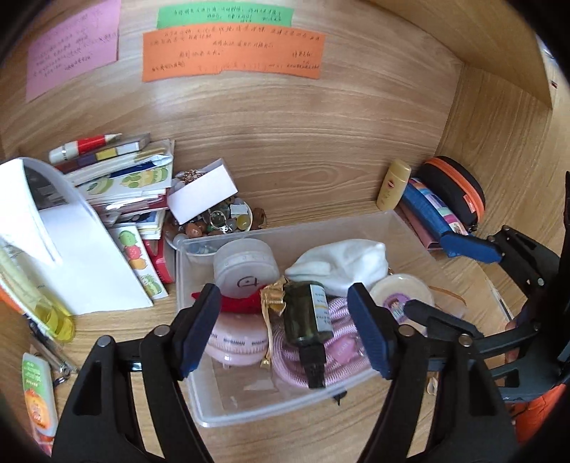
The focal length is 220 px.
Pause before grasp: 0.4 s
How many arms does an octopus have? An octopus has eight arms.
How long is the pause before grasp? 0.4 seconds
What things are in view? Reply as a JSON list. ["clear plastic bin", "dark bottle", "white cloth", "pink cord", "pens", "stack of papers", "colored paper notes", "black case with orange trim", "black gripper"]
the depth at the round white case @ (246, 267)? 19.7 cm, roughly.
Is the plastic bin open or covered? The plastic bin is open at the top.
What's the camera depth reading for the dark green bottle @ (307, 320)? Roughly 16.3 cm.
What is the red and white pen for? Writing or drawing
